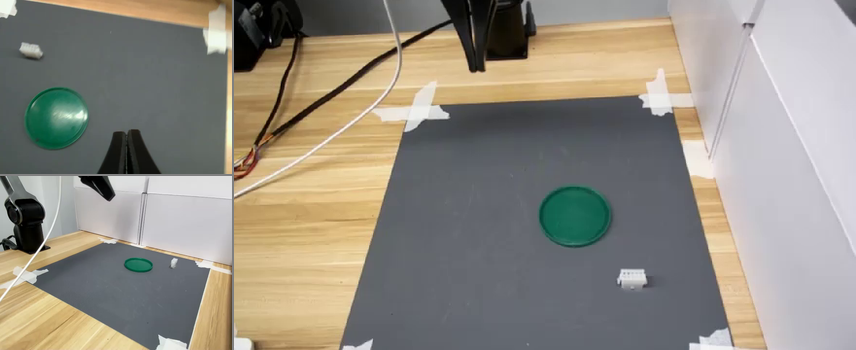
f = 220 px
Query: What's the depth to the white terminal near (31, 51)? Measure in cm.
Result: The depth is 33 cm.
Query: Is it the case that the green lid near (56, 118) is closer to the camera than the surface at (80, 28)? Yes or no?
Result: yes
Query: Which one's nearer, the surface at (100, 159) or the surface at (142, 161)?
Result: The surface at (142, 161) is closer.
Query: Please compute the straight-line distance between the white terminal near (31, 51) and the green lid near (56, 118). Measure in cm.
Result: I get 11 cm.
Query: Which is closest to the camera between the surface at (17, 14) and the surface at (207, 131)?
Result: The surface at (207, 131) is the nearer one.
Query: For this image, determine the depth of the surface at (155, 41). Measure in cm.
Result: Maybe 37 cm.
